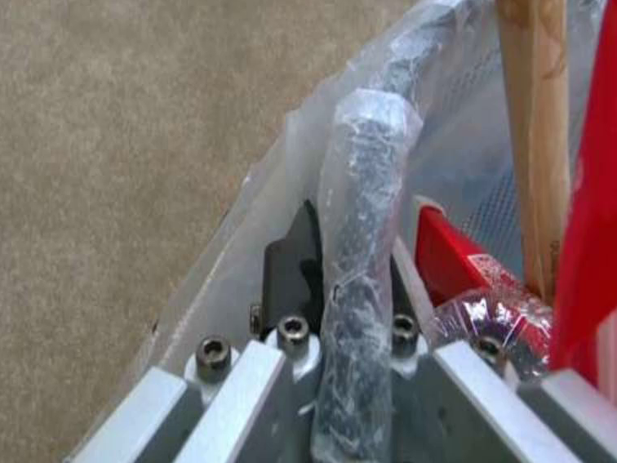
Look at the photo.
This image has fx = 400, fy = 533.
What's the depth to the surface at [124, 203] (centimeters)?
Roughly 49.8 cm

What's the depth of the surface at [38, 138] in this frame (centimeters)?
Roughly 52.4 cm

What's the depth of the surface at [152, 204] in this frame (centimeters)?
Roughly 50.6 cm

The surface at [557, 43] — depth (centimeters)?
Roughly 9.8 cm

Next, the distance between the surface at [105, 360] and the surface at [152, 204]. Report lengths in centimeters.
Roughly 16.2 cm

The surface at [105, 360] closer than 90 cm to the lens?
Yes

